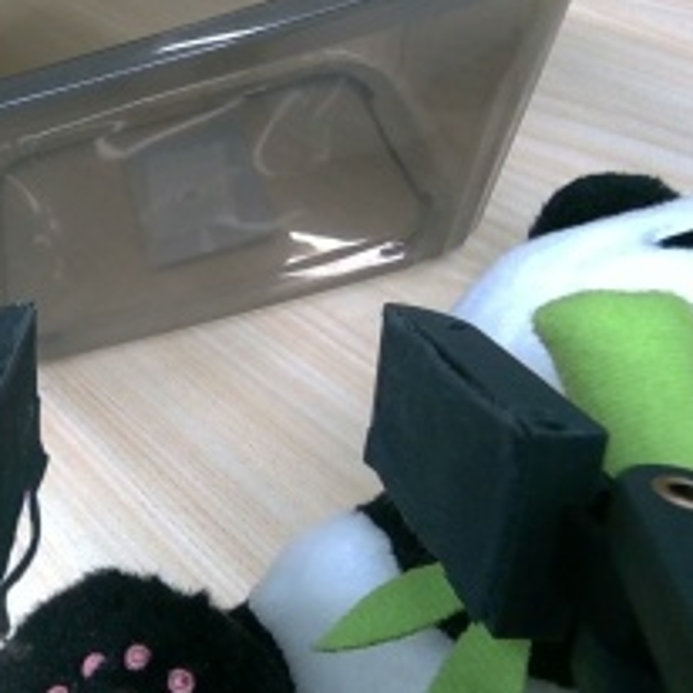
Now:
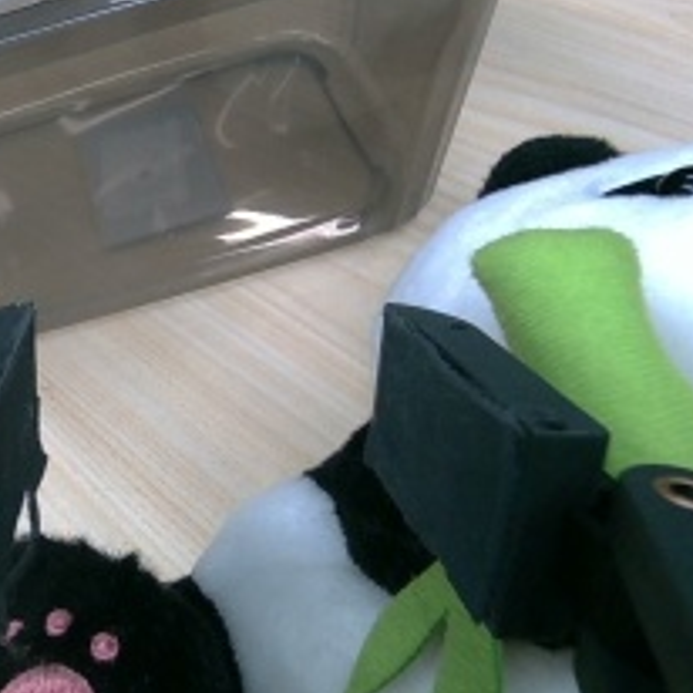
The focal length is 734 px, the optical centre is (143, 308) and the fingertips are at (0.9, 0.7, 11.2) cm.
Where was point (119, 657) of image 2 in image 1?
[195, 692]
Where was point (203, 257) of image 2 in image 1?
[249, 279]
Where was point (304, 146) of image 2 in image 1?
[351, 171]
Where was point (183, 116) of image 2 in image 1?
[230, 138]
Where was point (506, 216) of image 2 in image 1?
[562, 263]
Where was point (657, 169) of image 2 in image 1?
out of view
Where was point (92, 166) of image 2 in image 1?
[139, 186]
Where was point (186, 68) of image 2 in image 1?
[229, 90]
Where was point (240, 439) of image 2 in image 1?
[285, 462]
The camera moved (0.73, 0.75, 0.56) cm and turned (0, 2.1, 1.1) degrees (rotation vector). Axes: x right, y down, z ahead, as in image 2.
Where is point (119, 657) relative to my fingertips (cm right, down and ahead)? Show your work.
Same point in image 1: (195, 692)
Lens distortion: small
Corrected for the turn = (195, 692) rotated by (0, -2.1, -1.1) degrees = (175, 690)
Disparity in x = 175 - 119 = 56 px
Pixels from centre = 175 - 143 = 32 px
Depth = (focal length * move right - pixels from centre * move ahead) / disparity = (734 * 0.73 - 32 * 0.56) / 56 = (535.82 - 17.92) / 56 = 517.9 / 56 = 9.2 cm
Right of the camera = (x - centre x) * depth / focal length = (119 - 143) * 9.2 / 734 = -0.3 cm
Down from the camera = (y - centre y) * depth / focal length = (657 - 308) * 9.2 / 734 = 4.4 cm
Offset = (right, down, depth) - fingertips = (-0.3, 4.4, 9.2) - (0.9, 0.7, 11.2) = (-1.2, 3.7, -2.0) cm
If I closed now, would that point be between the fingertips? no
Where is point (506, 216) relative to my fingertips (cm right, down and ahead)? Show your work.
Same point in image 1: (562, 263)
Lens distortion: small
Corrected for the turn = (562, 263) rotated by (0, -2.1, -1.1) degrees = (526, 256)
Disparity in y = 256 - 216 = 40 px
Pixels from centre = 256 - 308 = -52 px
Depth = (focal length * move down - pixels from centre * move ahead) / disparity = (734 * 0.75 - (-52) * 0.56) / 40 = (550.5 - (-29.12)) / 40 = 579.62 / 40 = 14.5 cm
Right of the camera = (x - centre x) * depth / focal length = (506 - 143) * 14.5 / 734 = 7.2 cm
Down from the camera = (y - centre y) * depth / focal length = (216 - 308) * 14.5 / 734 = -1.8 cm
Offset = (right, down, depth) - fingertips = (7.2, -1.8, 14.5) - (0.9, 0.7, 11.2) = (6.3, -2.5, 3.3) cm
If I closed now, would that point be between the fingertips? no
